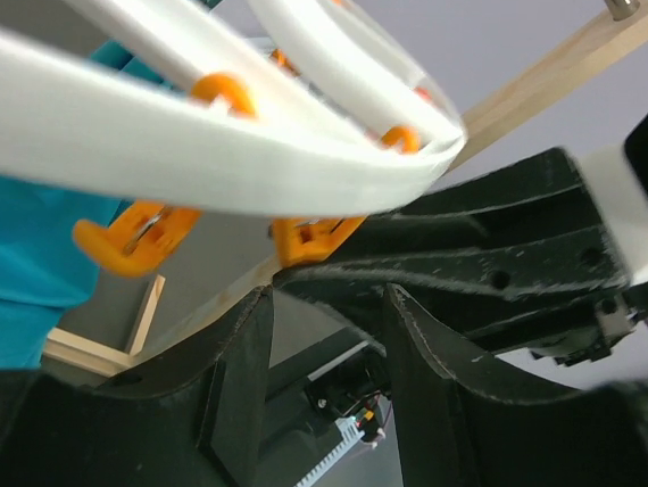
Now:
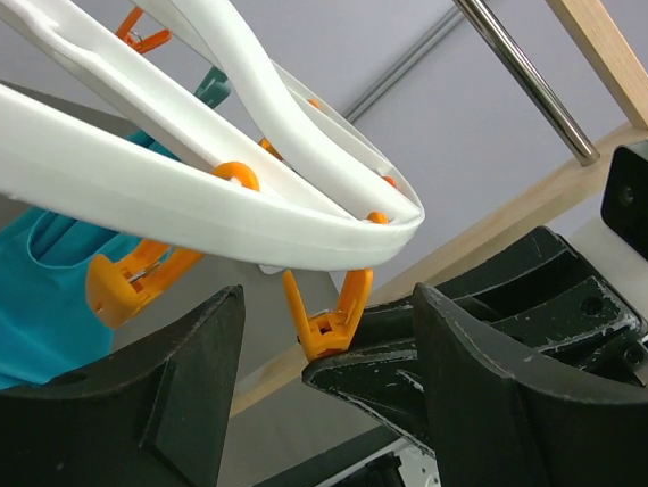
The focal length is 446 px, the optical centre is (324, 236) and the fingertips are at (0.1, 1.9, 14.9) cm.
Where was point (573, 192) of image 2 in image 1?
[600, 55]
